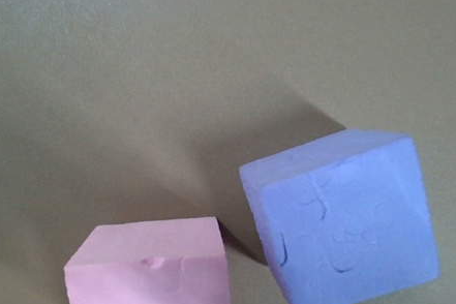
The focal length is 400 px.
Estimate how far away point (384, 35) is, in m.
0.195
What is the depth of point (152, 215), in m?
0.208
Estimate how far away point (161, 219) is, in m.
0.209
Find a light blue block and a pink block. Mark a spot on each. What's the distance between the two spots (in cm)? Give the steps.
Light blue block: at (339, 205), depth ≈ 14.9 cm
Pink block: at (148, 287), depth ≈ 15.0 cm
Offset across the image ≈ 7.8 cm
Depth offset = 15.0 - 14.9 = 0.1 cm
Straight-line distance = sqrt(offset across the image^2 + depth offset^2) = sqrt(7.8^2 + 0.1^2) = 7.8 cm
